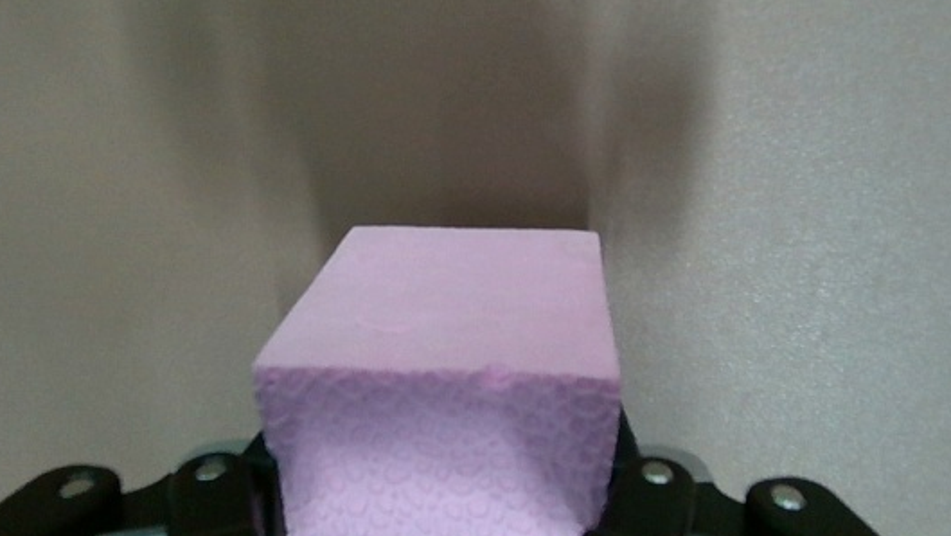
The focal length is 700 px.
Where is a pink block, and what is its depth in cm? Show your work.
Pixel: (435, 384)
Edge pixels: (261, 408), (617, 408)
Apparent size = 617 - 261 = 356 px
Actual size ≈ 5.8 cm
Distance from the camera = focal length · actual size / apparent size = 700 · 5.8 / 356 = 11.4 cm
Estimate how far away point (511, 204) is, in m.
0.18
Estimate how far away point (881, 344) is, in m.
0.17
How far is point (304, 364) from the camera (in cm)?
11.2
